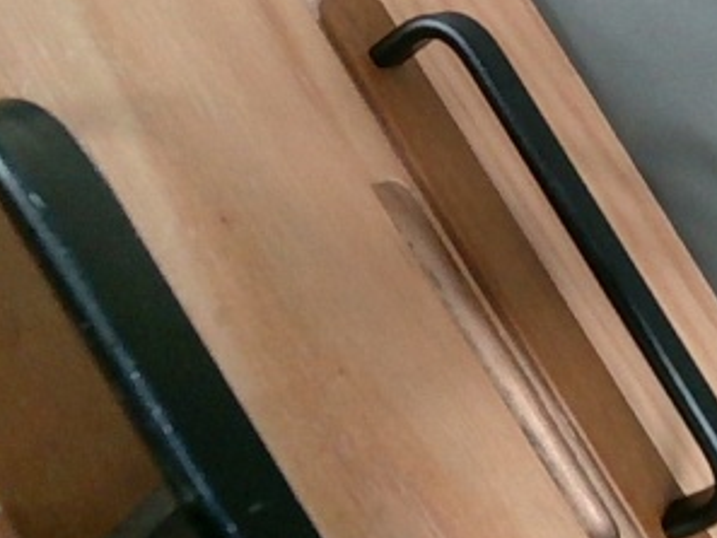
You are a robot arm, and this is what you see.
**Question:** What's the camera depth reading for the top handle at <112, 319>? Report lengths in cm.
**Answer:** 12.9 cm

**Question:** What's the camera depth reading for the spot at pixel <339, 423>? Report lengths in cm.
**Answer:** 20.2 cm

**Question:** What's the camera depth reading for the spot at pixel <228, 39>? Report lengths in cm.
**Answer:** 23.1 cm

**Question:** What's the camera depth reading for the spot at pixel <703, 411>? Report lengths in cm.
**Answer:** 23.5 cm

**Question:** What's the camera depth reading for the spot at pixel <245, 486>? Report lengths in cm.
**Answer:** 13.1 cm

**Question:** What's the camera depth reading for the spot at pixel <599, 476>? Report lengths in cm.
**Answer:** 25.0 cm

